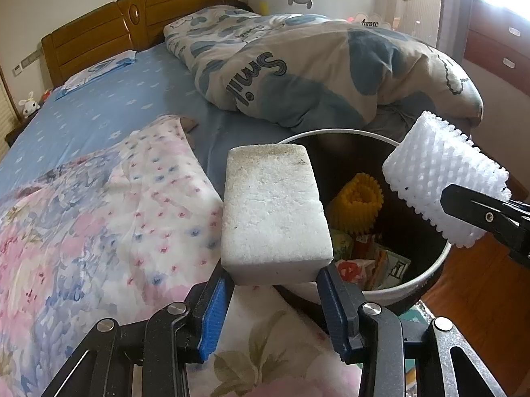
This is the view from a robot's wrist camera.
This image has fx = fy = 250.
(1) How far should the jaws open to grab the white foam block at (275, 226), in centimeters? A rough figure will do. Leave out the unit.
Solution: 5
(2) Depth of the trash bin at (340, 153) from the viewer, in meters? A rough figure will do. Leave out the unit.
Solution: 0.29
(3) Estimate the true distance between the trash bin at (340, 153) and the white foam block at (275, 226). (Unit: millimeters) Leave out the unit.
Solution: 210
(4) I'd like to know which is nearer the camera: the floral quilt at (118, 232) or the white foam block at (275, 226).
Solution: white foam block
